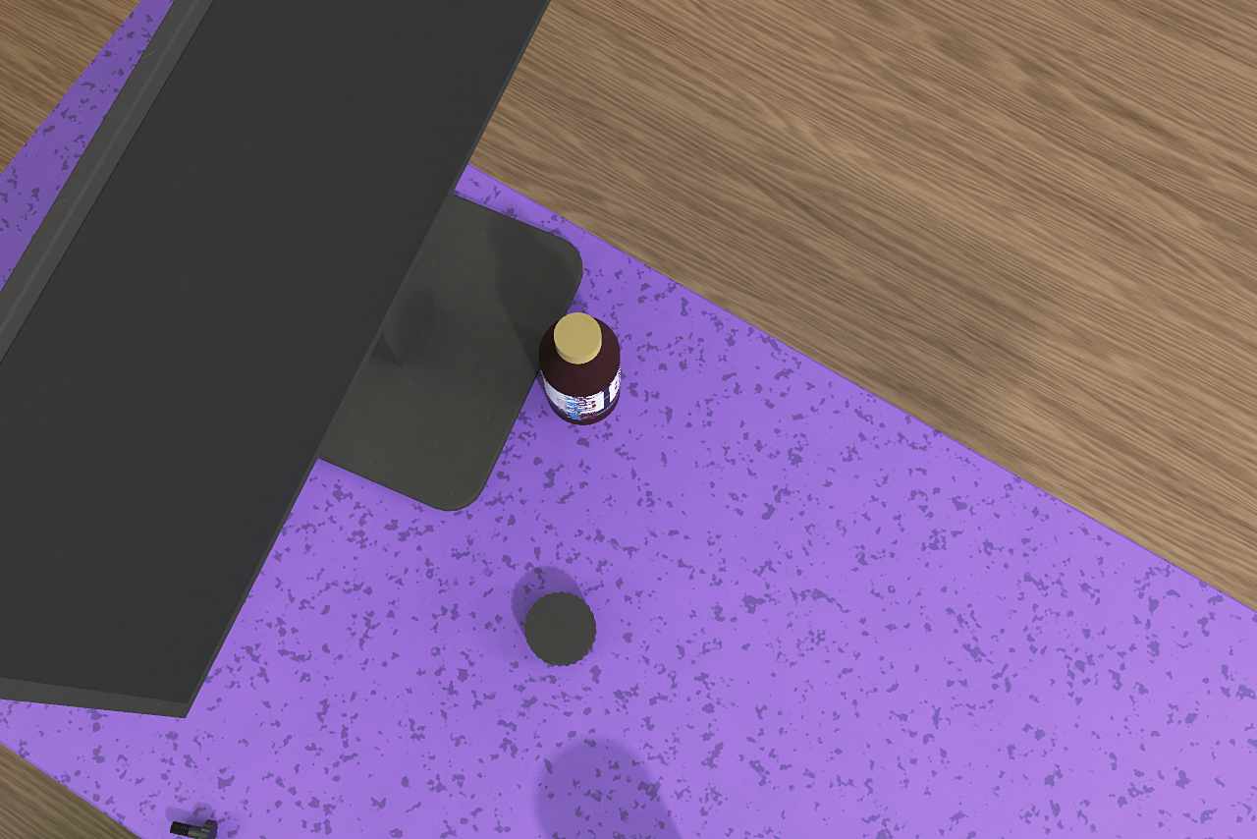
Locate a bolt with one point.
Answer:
[195, 830]

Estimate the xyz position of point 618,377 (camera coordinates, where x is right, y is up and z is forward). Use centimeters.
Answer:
(-0.7, 2.8, 86.2)

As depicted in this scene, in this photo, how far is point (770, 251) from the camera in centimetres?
190.5

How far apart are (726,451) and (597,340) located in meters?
0.156

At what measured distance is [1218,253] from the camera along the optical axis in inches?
75.09

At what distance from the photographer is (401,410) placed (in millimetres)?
904

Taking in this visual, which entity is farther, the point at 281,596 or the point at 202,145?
the point at 281,596

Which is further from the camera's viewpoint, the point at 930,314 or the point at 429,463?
the point at 930,314

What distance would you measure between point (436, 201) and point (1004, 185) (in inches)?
52.84

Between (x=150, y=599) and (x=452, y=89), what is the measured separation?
33.6cm

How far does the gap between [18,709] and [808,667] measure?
0.535m

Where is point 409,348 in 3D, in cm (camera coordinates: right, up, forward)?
(-15.7, 5.1, 91.2)

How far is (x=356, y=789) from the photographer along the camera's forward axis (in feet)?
2.775

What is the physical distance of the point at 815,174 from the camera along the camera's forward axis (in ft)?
6.359

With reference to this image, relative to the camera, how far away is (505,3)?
78.0cm

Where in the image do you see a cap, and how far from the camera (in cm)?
[560,629], 85.1 cm

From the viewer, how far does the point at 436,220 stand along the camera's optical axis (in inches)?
32.40

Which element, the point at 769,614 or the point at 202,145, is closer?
the point at 202,145

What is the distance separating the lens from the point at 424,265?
3.059 ft
